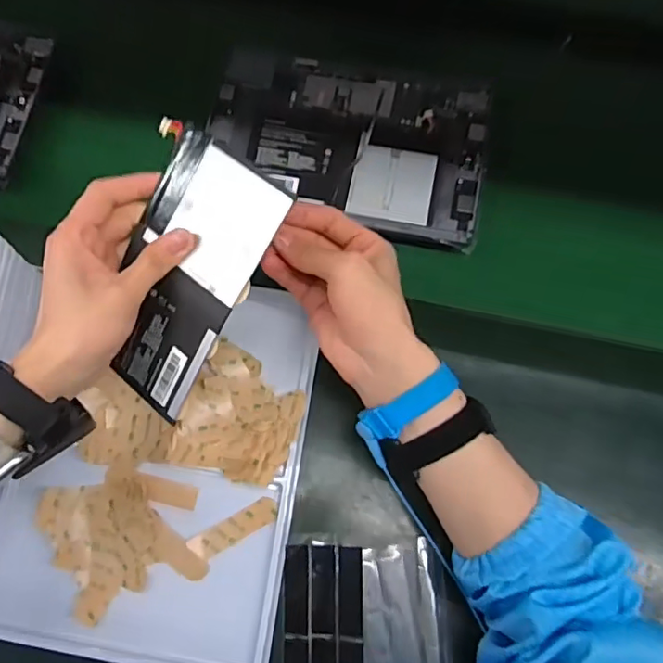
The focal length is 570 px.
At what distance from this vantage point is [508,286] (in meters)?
0.656

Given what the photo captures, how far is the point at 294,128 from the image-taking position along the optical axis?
0.552 meters

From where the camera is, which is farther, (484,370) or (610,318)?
(610,318)

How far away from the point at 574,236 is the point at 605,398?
7.55 inches

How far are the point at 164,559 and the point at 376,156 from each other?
403 mm

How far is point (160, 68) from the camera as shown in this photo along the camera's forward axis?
0.698 metres

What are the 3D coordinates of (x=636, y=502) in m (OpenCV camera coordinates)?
(0.248, 0.142, 0.484)

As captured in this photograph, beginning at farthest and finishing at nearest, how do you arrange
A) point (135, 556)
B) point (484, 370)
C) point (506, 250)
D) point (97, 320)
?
point (506, 250), point (484, 370), point (135, 556), point (97, 320)

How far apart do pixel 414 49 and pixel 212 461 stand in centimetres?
50.7

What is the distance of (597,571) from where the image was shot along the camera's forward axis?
0.366 metres

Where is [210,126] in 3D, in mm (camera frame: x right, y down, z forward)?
(-114, -188, 542)

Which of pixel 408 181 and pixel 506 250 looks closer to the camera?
pixel 408 181

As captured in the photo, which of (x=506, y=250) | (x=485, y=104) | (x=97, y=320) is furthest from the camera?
(x=506, y=250)

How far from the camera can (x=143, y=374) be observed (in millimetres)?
386

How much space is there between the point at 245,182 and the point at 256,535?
0.273 m

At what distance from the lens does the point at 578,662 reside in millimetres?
337

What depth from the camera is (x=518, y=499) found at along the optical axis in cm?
37.5

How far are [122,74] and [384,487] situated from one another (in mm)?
567

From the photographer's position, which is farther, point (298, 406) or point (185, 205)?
point (298, 406)

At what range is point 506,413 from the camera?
508 millimetres

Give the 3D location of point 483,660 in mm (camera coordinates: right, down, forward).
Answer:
(107, 234, 393)

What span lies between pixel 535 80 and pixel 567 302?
0.768ft

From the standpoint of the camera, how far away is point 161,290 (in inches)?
14.69
